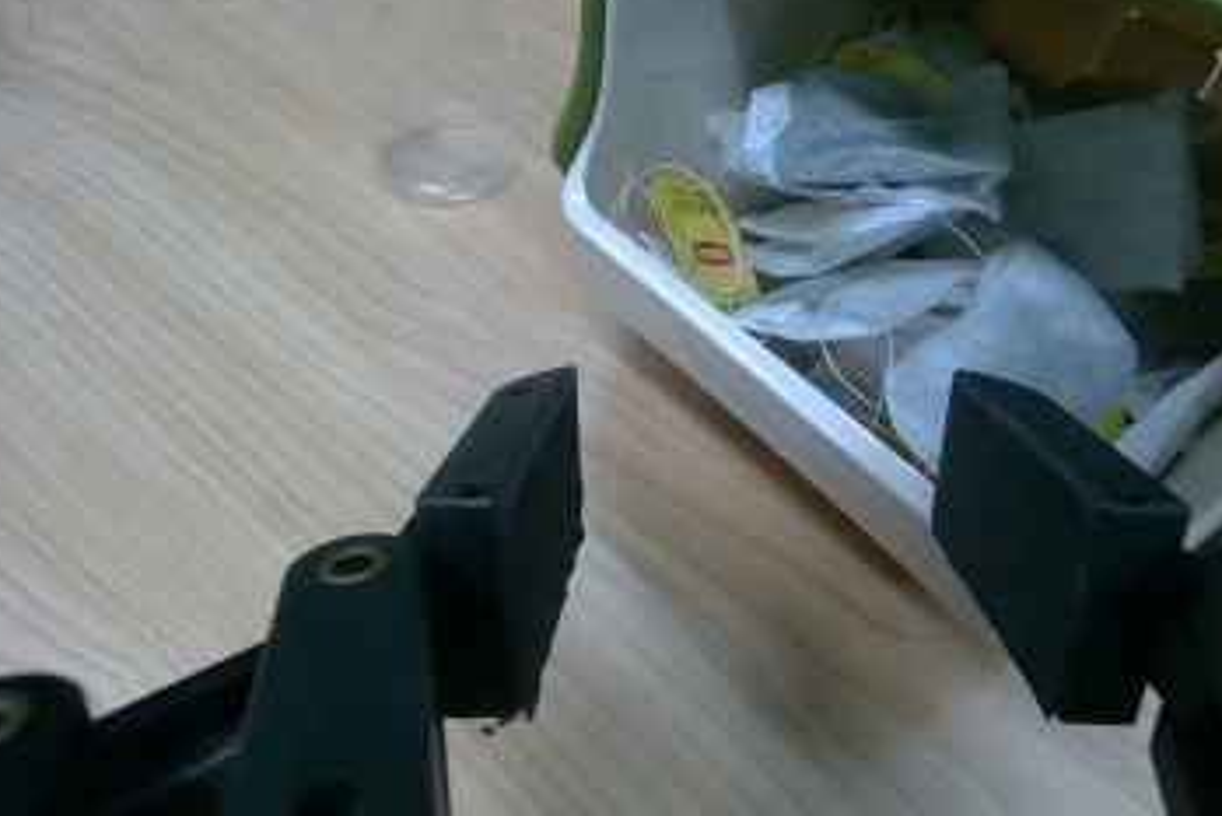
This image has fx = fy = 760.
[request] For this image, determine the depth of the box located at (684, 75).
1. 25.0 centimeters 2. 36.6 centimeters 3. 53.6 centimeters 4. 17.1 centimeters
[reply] 4
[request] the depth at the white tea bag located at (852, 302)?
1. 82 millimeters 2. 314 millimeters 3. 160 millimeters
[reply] 3
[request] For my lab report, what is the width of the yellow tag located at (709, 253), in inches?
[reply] 0.6 inches
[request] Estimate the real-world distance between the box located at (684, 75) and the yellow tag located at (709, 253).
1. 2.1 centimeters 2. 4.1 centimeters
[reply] 2
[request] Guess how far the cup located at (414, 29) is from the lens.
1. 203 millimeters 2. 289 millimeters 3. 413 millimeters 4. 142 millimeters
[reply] 1
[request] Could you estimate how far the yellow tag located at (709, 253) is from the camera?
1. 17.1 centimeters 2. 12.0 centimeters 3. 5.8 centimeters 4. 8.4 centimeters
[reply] 1
